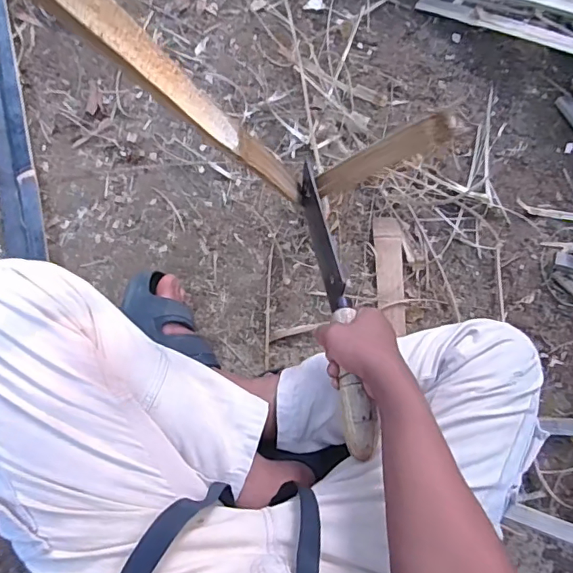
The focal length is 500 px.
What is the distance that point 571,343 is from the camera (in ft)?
2.420

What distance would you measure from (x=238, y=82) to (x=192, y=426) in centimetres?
56.5

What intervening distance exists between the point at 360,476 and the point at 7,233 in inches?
24.69

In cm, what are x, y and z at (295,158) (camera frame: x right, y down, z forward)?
(1.6, -20.2, 80.1)

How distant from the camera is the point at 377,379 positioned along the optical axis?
0.469 m

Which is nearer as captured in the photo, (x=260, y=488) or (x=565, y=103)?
(x=260, y=488)

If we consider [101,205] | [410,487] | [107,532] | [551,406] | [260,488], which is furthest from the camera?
[101,205]

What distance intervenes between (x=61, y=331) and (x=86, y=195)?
0.408 metres

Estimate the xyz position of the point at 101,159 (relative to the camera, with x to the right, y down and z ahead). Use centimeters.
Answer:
(-29.3, -20.0, 81.4)

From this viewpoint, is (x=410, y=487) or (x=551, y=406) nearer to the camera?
(x=410, y=487)

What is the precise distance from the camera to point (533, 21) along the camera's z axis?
838mm

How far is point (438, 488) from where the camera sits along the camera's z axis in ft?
1.272

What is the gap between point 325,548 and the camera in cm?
48.6

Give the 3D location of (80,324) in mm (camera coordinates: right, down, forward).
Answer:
(-192, 36, 473)

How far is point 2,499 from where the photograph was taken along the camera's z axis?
17.03 inches

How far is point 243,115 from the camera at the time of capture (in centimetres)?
80.6

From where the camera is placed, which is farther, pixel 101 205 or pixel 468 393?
pixel 101 205

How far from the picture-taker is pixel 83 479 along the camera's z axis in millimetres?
441

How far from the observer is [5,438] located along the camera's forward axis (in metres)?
0.431

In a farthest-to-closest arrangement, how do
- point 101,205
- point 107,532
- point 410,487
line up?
point 101,205
point 107,532
point 410,487

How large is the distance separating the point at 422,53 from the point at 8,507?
2.761ft

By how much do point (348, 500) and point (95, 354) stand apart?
0.283 meters

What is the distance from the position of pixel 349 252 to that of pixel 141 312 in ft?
1.058
